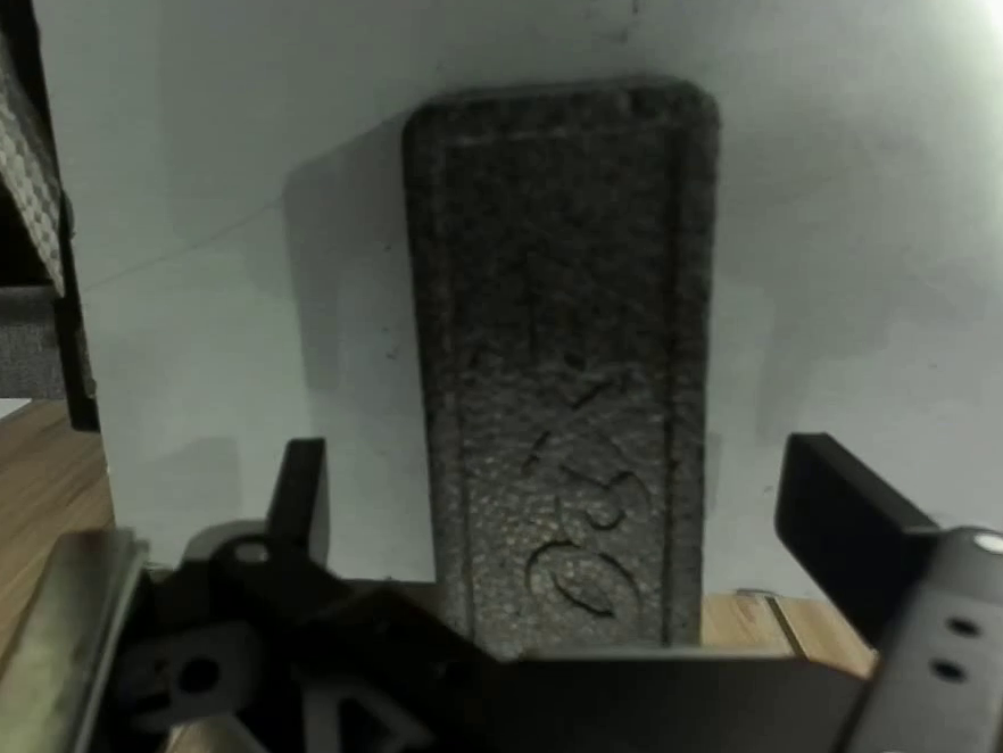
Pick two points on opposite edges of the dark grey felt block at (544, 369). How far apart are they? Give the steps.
True size ~ 5.0 cm
Endpoints: (423, 378), (705, 359)
Size in pixels = sqrt((705 - 423)**2 + (378 - 359)**2) = 283 px
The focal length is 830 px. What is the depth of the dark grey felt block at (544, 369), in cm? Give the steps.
Depth = focal length * true size / size in pixels = 830 * 5.0 / 283 = 14.7 cm
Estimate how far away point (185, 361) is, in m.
0.19
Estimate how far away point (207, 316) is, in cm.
18.2
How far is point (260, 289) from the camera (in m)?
0.18
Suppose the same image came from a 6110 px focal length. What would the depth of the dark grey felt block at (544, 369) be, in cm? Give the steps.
Depth = focal length * true size / size in pixels = 6110 * 5.0 / 283 = 108.0 cm
